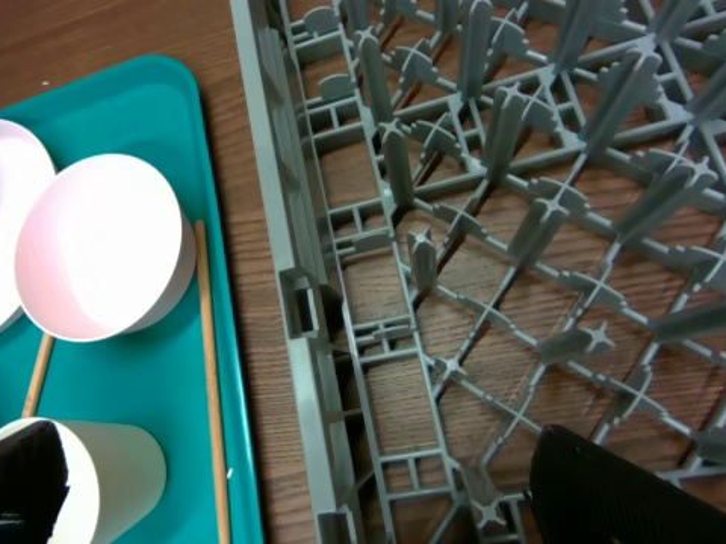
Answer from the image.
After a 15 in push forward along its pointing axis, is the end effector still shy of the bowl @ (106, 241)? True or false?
false
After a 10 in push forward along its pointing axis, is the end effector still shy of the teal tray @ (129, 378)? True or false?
false
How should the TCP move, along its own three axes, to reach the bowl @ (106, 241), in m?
left 0.134 m, down 0.053 m, forward 0.248 m
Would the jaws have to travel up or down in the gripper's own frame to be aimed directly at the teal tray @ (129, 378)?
down
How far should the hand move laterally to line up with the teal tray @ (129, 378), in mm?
left 111 mm
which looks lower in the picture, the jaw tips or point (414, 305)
the jaw tips
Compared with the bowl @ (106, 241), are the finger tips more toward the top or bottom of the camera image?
bottom
